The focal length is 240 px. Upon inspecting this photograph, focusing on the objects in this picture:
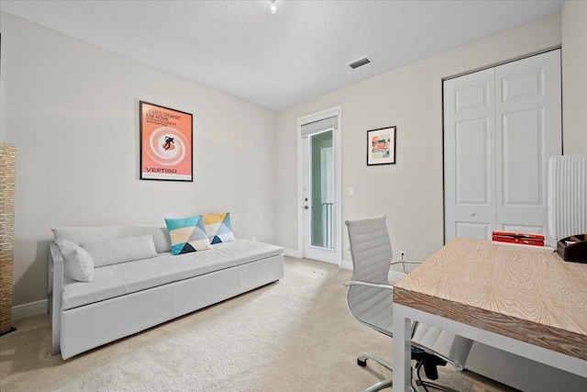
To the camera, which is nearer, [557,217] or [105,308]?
[557,217]

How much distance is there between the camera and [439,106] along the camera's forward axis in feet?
9.27

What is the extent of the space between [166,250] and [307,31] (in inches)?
112

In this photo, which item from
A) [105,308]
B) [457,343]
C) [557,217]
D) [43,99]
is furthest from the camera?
[43,99]

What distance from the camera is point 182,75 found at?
3.28m

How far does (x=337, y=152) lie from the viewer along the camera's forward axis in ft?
12.4

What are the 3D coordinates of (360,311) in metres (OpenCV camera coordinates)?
(0.37, 0.64, 1.35)

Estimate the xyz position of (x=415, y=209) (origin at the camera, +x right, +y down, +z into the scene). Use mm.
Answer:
(1510, 170, 2996)

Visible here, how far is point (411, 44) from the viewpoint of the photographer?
262 centimetres

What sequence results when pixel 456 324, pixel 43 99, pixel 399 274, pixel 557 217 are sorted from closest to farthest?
pixel 456 324
pixel 557 217
pixel 43 99
pixel 399 274

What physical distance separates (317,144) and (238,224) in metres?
1.92

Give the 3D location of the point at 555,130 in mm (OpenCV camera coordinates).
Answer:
(2391, -595, 2219)

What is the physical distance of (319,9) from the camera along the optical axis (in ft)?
6.97

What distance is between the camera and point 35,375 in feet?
4.94

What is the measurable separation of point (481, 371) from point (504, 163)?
200cm

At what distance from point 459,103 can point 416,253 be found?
1.80m

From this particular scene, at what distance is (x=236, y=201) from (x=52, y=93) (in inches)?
94.9

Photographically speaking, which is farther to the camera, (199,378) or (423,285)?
(199,378)

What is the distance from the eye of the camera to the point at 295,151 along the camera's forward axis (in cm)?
435

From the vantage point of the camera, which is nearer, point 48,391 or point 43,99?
point 48,391

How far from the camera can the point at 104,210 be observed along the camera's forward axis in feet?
8.77

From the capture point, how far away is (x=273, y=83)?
3498 mm

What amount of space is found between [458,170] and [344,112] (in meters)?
1.74
